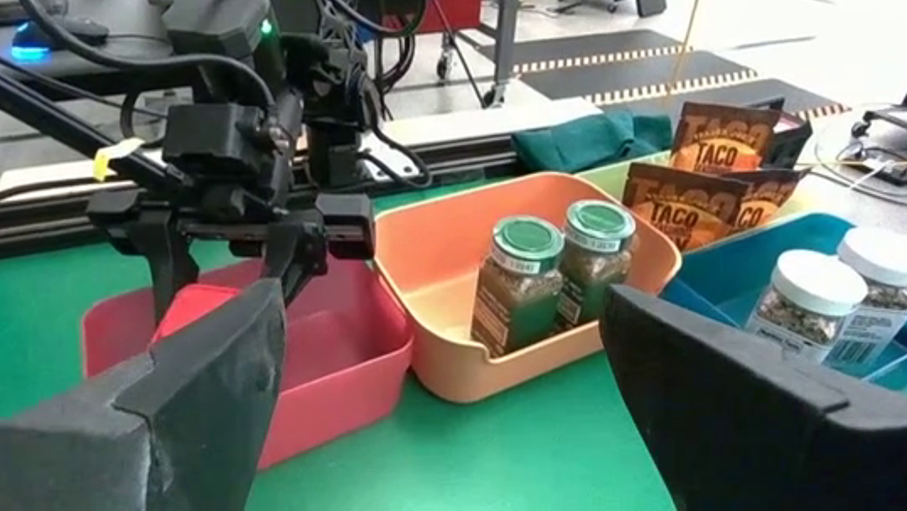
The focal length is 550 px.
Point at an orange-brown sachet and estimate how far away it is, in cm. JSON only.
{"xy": [686, 201], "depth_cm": 40.5}
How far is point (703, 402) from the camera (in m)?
0.076
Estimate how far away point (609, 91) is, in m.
3.028
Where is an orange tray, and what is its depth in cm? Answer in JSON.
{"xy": [435, 231], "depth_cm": 44.2}
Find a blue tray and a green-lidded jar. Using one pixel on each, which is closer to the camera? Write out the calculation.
Blue tray: pixel (717, 285), depth ≈ 43.2 cm
Green-lidded jar: pixel (518, 289), depth ≈ 34.3 cm
Comparison: 34.3 < 43.2
Closer: green-lidded jar
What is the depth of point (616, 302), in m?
0.100
